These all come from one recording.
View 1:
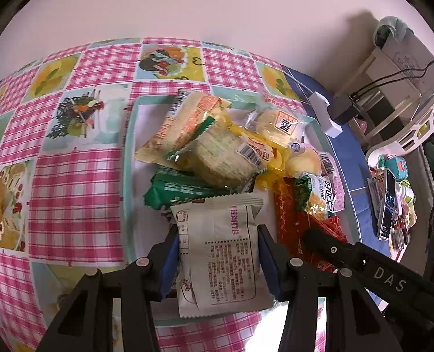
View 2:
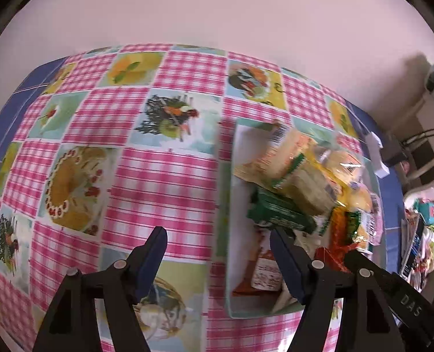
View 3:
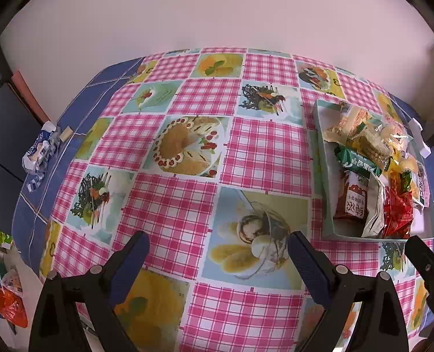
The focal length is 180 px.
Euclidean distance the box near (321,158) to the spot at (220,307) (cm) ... 22.7
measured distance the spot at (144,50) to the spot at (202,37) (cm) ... 22.0
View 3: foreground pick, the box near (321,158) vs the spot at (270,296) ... spot at (270,296)
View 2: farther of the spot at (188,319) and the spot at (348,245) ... spot at (348,245)
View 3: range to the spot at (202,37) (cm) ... 39.8
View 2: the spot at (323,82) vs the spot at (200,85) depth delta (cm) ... 9.6
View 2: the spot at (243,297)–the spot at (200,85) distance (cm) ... 31.4
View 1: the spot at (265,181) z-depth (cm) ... 19.2
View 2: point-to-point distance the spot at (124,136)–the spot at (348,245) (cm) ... 33.2
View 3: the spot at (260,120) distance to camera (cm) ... 27.4
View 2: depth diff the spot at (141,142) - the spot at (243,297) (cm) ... 6.7
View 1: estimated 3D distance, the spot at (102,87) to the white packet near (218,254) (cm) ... 27.5
